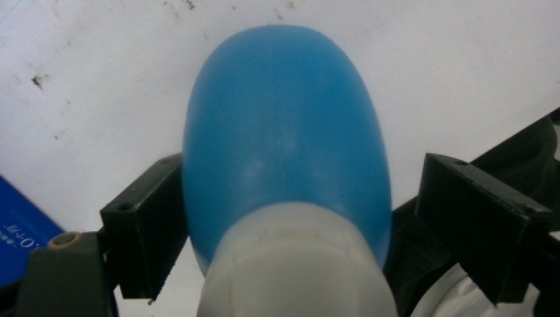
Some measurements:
Could you estimate how far point <165, 81> is from the camera? Report lengths in mm.

213 mm

Give the depth of point <235, 27> relative to the camera. Report lengths in mm.

201 mm

Based on this photo, what's the distance between point <466, 157> and point <420, 21>? Report lengths in mm.

116 mm

Find the depth of point <31, 102>. Report lengths in mm.

217 mm

What's the depth of point <386, 57> in this frame? Report lengths in mm.

209 mm

More than 300 mm between the camera and point <466, 157>?

no

